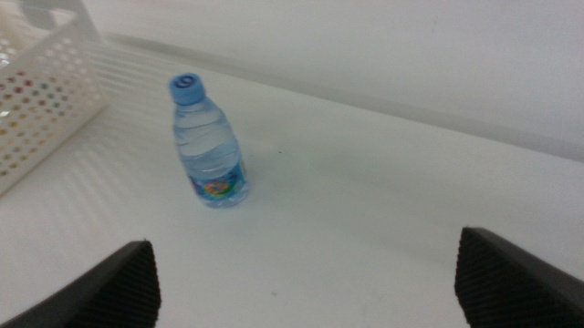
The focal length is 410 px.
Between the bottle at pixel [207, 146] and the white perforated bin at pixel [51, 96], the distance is 30.0 cm.
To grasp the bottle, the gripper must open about 6.2 cm.
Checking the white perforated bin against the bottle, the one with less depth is the bottle.
